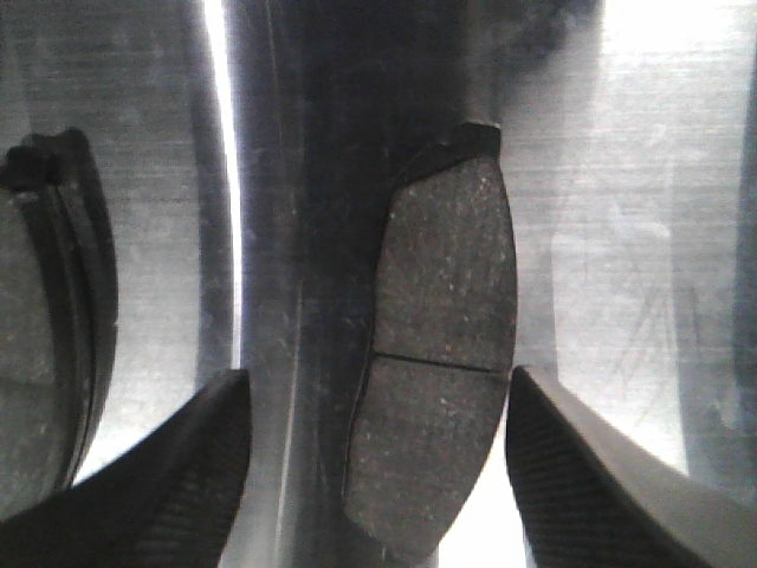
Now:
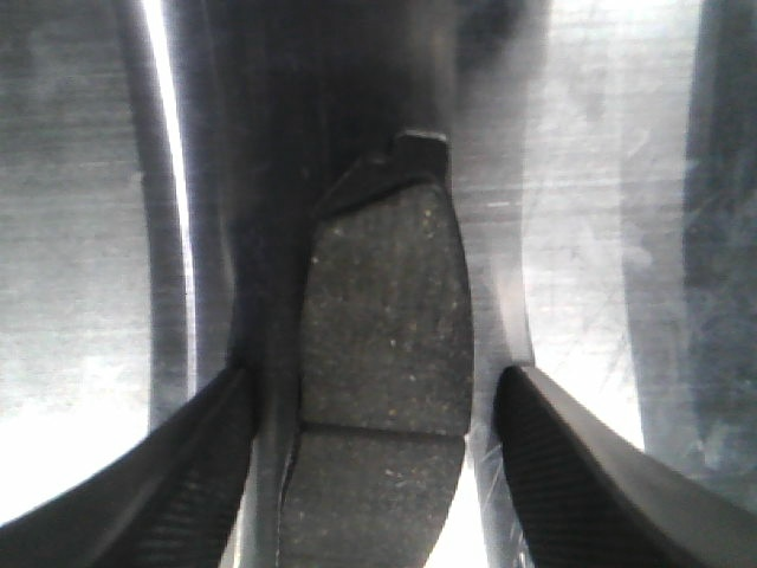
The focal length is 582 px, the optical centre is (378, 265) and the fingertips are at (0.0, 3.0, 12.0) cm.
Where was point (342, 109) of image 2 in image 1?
[416, 103]
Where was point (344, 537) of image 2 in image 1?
[403, 459]
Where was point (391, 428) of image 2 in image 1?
[447, 362]
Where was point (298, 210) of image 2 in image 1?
[377, 182]
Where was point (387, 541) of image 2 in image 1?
[439, 465]
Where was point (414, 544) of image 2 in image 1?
[462, 470]
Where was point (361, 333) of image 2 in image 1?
[426, 278]
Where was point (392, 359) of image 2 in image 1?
[450, 301]
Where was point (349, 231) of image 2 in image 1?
[421, 193]
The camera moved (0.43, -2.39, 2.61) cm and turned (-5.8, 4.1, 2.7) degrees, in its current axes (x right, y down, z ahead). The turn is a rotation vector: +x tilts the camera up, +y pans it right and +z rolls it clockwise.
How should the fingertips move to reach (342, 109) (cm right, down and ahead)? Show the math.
In image 1: (416, 103)
Lens distortion: small
Without the rotation = (416, 103) rotated by (5.8, -4.1, -2.7) degrees = (366, 37)
Parallax in y = 37 - 109 = -72 px
Pixels from centre = 37 - 265 = -228 px
Depth = (focal length * move down - pixels from centre * move ahead) / parallax = (582 * (-2.39) - (-228) * 2.61) / (-72) = (-1390.98 - (-595.08)) / (-72) = -795.9 / (-72) = 11.1 cm
Right of the camera = (x - centre x) * depth / focal length = (342 - 378) * 11.1 / 582 = -0.7 cm
Down from the camera = (y - centre y) * depth / focal length = (109 - 265) * 11.1 / 582 = -3.0 cm
Offset = (right, down, depth) - fingertips = (-0.7, -3.0, 11.1) - (0.0, 3.0, 12.0) = (-0.7, -6.0, -0.9) cm
If I closed now, would that point be between the fingertips? no
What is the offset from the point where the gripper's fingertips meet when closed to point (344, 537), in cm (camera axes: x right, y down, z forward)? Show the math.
In image 1: (403, 459)
Lens distortion: small
Without the rotation = (403, 459) rotated by (5.8, -4.1, -2.7) degrees = (369, 395)
Parallax in y = 395 - 537 = -142 px
Pixels from centre = 395 - 265 = 130 px
Depth = (focal length * move down - pixels from centre * move ahead) / parallax = (582 * (-2.39) - 130 * 2.61) / (-142) = (-1390.98 - 339.3) / (-142) = -1730.28 / (-142) = 12.2 cm
Right of the camera = (x - centre x) * depth / focal length = (344 - 378) * 12.2 / 582 = -0.7 cm
Down from the camera = (y - centre y) * depth / focal length = (537 - 265) * 12.2 / 582 = 5.7 cm
Offset = (right, down, depth) - fingertips = (-0.7, 5.7, 12.2) - (0.0, 3.0, 12.0) = (-0.7, 2.7, 0.2) cm
If I closed now, would that point be between the fingertips? no
